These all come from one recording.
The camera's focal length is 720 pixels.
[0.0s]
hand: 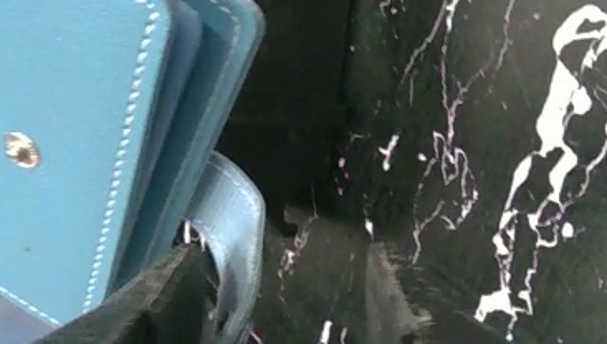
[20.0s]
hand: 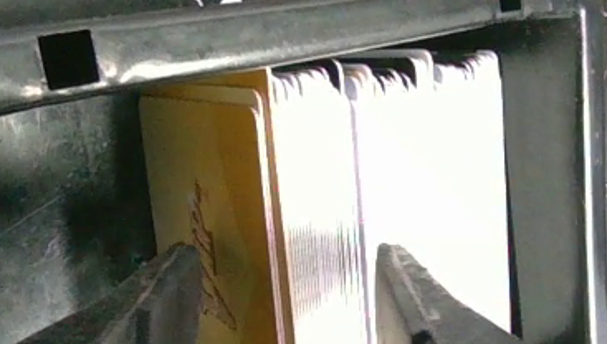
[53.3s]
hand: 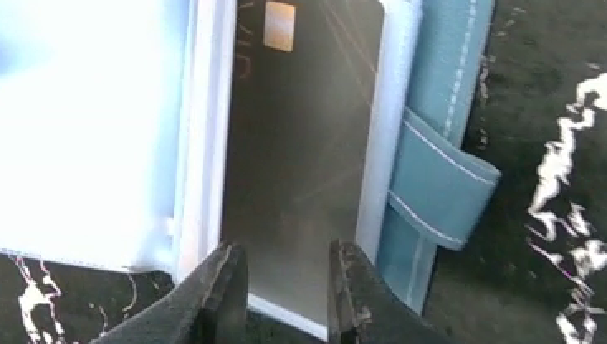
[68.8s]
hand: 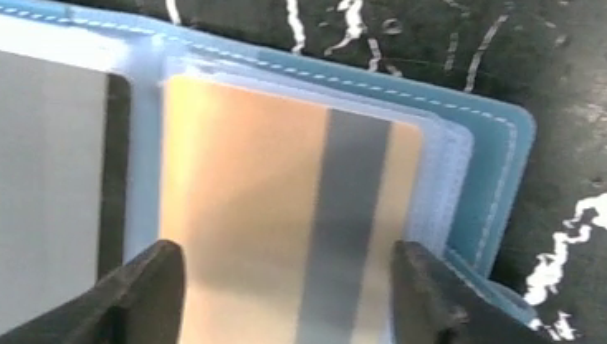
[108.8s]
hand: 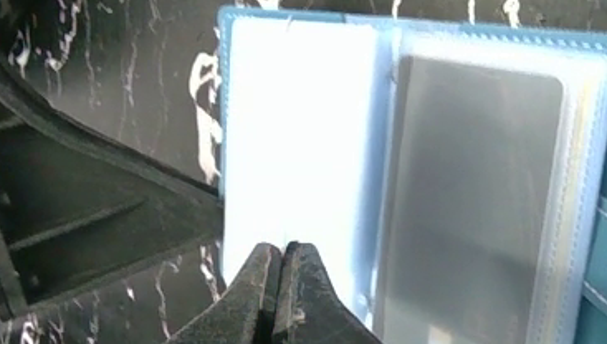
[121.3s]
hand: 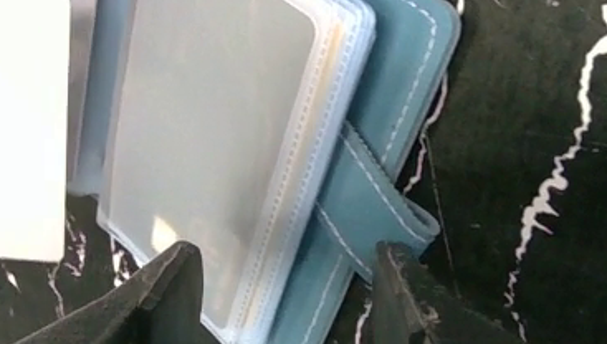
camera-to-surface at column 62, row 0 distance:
15.5 cm
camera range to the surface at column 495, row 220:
14.0 cm
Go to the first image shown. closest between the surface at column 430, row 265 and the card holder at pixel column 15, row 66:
The card holder at pixel column 15, row 66
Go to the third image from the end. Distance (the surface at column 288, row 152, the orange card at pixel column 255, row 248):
2.5 cm
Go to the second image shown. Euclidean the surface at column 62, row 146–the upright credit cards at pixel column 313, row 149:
6.6 cm
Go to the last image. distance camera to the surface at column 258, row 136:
15.1 cm
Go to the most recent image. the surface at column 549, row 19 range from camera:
12.1 cm
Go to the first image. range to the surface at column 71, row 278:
16.4 cm
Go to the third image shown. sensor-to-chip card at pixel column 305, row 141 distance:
17.4 cm
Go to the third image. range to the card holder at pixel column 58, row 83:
19.3 cm
